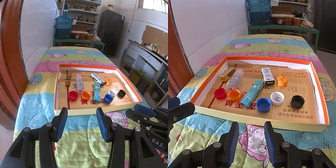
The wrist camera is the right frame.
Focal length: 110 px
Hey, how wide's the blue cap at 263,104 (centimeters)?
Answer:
About 3.1 centimeters
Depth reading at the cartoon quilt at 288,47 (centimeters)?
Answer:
About 46.6 centimeters
